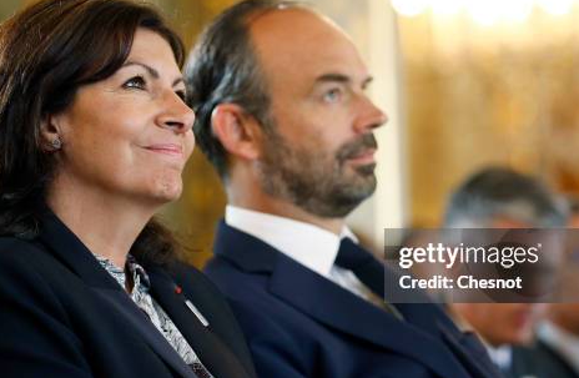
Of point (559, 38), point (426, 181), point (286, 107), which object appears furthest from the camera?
point (426, 181)

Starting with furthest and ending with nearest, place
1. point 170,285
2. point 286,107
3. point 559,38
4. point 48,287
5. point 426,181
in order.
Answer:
1. point 426,181
2. point 559,38
3. point 286,107
4. point 170,285
5. point 48,287

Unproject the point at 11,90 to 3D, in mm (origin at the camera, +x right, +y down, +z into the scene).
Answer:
(-382, -136, 3336)

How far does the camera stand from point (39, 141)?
3377mm

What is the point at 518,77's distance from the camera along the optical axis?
15.8m

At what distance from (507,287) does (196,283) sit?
0.71 meters

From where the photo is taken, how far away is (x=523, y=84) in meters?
15.9

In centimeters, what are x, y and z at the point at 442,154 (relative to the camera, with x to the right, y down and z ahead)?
(109, -25, 1721)

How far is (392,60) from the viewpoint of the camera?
499 inches

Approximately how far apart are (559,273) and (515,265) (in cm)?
121

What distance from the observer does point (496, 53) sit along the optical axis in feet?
47.0

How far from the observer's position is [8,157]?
3.35m

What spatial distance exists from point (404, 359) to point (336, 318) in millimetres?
160

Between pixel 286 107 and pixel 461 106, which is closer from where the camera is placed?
pixel 286 107

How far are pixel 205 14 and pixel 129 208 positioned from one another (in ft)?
28.0

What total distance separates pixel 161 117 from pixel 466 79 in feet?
45.4

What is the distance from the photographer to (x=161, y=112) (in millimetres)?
3478

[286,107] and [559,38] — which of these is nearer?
[286,107]

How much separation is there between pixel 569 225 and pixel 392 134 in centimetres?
552

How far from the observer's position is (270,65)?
4676 millimetres

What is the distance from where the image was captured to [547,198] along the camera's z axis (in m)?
6.83

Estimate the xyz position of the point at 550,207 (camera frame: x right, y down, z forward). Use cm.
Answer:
(73, 5, 679)

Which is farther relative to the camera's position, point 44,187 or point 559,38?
point 559,38
